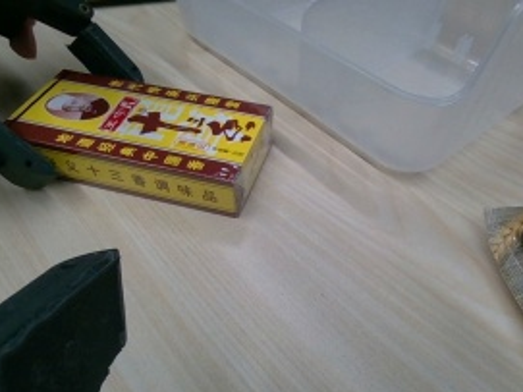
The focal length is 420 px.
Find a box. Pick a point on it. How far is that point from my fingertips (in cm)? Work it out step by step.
Where the fingertips would meet: at (318, 256), depth ≈ 11.2 cm
Box: at (151, 140), depth ≈ 19.4 cm
Forward = object depth - fingertip depth = 19.4 - 11.2 = 8.2 cm
Right of the fingertips ≈ -7.1 cm
Down from the fingertips ≈ -4.9 cm
Straight-line distance = √(forward² + right² + down²) = √(8.2² + (-7.1)² + (-4.9)²) = 11.9 cm
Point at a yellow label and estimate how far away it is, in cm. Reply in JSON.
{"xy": [178, 188], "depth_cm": 19.0}
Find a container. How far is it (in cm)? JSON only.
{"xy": [406, 72], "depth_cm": 28.0}
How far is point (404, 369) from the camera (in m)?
0.152
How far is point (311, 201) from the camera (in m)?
0.204
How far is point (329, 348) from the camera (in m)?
0.157
